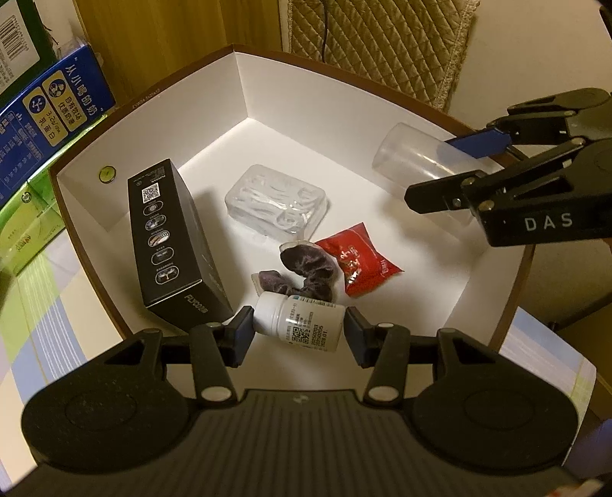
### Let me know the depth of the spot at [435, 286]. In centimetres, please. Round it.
24 centimetres

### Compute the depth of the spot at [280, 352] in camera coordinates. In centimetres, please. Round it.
21 centimetres

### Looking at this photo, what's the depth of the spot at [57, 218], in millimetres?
269 millimetres

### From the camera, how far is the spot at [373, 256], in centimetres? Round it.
22 centimetres

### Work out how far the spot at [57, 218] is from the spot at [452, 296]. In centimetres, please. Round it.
46 centimetres

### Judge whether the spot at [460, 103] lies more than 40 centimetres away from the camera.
Yes

